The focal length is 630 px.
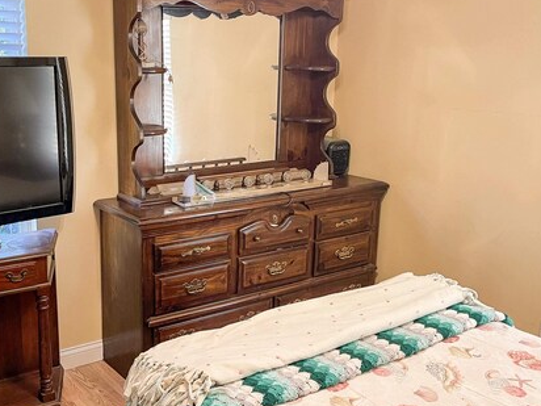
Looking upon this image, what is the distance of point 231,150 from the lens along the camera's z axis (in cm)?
358

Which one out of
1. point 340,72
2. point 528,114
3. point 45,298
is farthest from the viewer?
point 340,72

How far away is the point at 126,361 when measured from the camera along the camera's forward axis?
3114 millimetres

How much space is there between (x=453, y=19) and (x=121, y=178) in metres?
1.89

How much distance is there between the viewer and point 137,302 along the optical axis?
2.96 meters

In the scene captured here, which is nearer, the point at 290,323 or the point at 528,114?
the point at 290,323

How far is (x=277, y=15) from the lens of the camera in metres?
3.41

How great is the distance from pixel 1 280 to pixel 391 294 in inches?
61.2

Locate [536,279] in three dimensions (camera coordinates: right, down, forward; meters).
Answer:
(1.28, 0.37, 3.20)

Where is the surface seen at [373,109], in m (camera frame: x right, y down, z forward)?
(0.61, -0.55, 3.84)

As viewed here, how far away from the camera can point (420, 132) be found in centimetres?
361

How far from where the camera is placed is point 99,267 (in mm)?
3238

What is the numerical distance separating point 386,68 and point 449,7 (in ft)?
1.63

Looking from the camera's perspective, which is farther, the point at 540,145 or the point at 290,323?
the point at 540,145

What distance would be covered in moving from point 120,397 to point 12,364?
546 mm

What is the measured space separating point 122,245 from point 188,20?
1.20m

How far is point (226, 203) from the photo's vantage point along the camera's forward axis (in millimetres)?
3183

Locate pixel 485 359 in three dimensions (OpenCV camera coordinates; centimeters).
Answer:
(70, 52, 216)

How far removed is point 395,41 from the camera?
3.67m

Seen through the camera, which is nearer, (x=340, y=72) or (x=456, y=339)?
(x=456, y=339)

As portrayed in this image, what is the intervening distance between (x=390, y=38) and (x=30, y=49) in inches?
78.0

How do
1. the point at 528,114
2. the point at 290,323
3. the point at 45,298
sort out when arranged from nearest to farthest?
1. the point at 290,323
2. the point at 45,298
3. the point at 528,114

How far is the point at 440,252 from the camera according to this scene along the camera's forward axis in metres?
3.61
